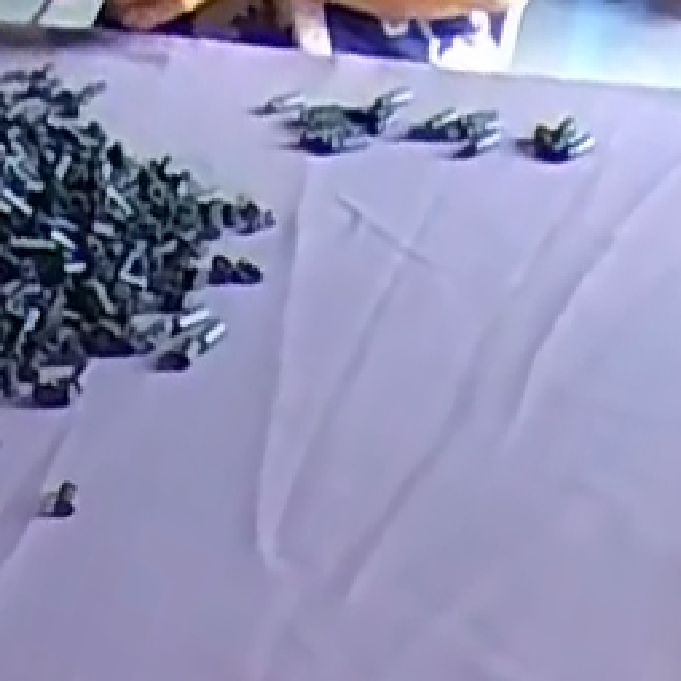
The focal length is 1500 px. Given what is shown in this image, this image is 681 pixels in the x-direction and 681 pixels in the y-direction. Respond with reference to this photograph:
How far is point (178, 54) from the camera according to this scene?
3.374 feet

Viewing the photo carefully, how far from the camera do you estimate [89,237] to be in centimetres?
73.1

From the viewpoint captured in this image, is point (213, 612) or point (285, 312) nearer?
point (213, 612)

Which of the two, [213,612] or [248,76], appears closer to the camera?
[213,612]

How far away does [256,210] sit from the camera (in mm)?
804

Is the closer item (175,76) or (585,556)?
(585,556)

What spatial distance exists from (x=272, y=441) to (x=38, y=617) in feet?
0.465

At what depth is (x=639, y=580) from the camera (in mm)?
546

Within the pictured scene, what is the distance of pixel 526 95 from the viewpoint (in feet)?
3.054

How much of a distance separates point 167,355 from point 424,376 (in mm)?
115

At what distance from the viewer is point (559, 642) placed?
1.701 ft

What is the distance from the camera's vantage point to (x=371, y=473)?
60.5 cm

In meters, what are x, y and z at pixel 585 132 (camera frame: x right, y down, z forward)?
(0.139, -0.118, 0.892)

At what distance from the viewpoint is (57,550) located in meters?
0.558

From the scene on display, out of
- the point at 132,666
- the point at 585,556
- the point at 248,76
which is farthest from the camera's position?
the point at 248,76

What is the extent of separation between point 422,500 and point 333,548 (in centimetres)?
4.6

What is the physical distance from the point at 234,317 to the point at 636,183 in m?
0.267

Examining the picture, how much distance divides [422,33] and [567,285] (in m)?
0.448

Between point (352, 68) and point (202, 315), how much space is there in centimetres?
37.5

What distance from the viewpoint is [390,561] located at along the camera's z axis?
1.823 feet

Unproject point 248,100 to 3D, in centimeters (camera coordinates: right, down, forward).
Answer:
(-5.8, -14.9, 94.8)

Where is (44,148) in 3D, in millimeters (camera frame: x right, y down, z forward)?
(-169, -110, 855)

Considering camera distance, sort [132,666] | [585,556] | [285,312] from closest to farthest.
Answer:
1. [132,666]
2. [585,556]
3. [285,312]
